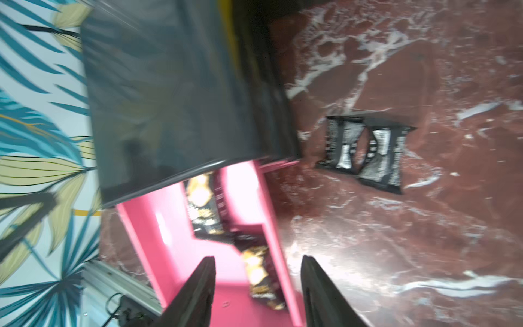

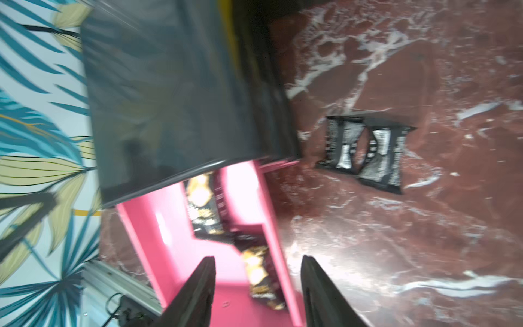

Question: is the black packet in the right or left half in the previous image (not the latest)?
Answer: right

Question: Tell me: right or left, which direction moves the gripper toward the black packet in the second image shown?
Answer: right

